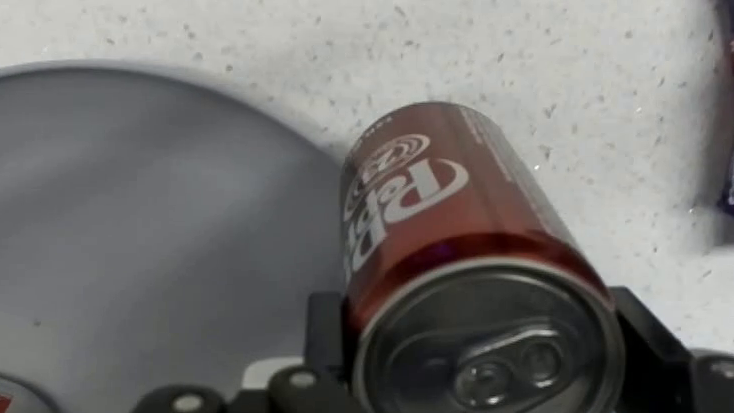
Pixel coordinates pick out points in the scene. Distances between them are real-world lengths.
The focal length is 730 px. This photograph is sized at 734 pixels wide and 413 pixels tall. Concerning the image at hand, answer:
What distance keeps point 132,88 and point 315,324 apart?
150 mm

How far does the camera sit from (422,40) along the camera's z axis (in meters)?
0.27

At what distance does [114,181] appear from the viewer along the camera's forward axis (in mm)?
280

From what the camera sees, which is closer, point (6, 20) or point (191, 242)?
point (6, 20)

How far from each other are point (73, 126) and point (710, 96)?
0.24 m

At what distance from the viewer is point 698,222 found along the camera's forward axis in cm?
30.5

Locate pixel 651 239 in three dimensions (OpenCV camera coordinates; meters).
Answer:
(0.117, 0.014, 0.307)

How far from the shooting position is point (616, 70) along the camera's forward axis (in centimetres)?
27.9

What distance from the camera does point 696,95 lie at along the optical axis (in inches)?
11.20

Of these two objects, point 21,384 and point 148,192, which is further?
point 21,384

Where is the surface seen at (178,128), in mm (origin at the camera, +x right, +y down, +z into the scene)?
(-71, -29, 272)

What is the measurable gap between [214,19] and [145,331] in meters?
0.13

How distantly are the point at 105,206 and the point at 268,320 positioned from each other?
0.08m

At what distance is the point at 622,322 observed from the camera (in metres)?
0.15

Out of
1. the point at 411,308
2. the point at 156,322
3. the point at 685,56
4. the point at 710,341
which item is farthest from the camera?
the point at 710,341

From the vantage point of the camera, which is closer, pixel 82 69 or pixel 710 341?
pixel 82 69

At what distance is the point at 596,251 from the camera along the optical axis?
1.009 feet

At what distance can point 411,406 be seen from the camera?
0.15 meters

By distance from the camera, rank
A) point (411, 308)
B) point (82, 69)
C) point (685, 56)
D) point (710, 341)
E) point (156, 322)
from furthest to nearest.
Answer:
point (710, 341) → point (156, 322) → point (685, 56) → point (82, 69) → point (411, 308)

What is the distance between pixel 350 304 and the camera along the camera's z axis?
0.15 m

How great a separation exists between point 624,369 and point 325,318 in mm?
62

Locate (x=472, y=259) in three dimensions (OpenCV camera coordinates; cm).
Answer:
(2.0, 1.0, 14.1)

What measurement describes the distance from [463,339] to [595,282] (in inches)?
1.11
